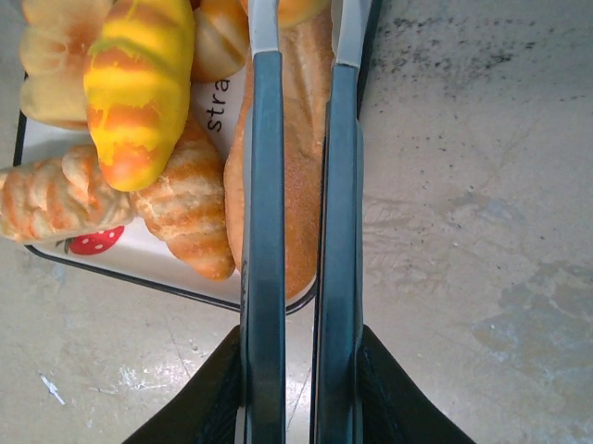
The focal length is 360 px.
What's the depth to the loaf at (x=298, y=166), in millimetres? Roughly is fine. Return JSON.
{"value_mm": 202}
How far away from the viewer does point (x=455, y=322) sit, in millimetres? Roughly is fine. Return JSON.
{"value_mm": 239}
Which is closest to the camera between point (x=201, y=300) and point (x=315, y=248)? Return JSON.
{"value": "point (x=315, y=248)"}
